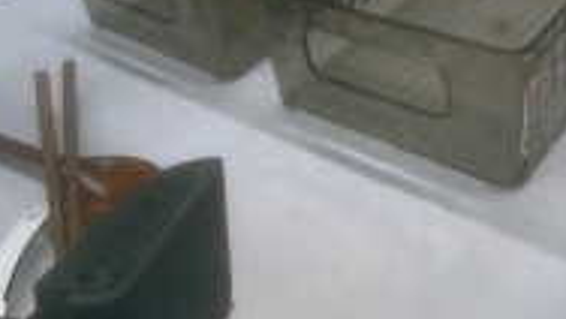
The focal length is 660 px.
closest to cam between the surface at [155, 130] and the surface at [242, 269]?

surface at [242, 269]

Could you tell me how far apart the surface at [28, 130] and the surface at [320, 266] really are in m? A rough figure will do. Just the number.

0.21

From the camera's point of view, is the surface at [28, 130] or the surface at [320, 266] farther away?

surface at [28, 130]

How far does the camera sit from the surface at [109, 148] in m? A rough figure will do. Just the number.

0.38

How much distance separates the camera from the surface at [133, 118] in m? A rough figure will do. Just the number.

0.40

Give me the direct distance from the surface at [155, 130] to the surface at [242, 269]. Use m. A rough figure will do. Just the number.

0.12

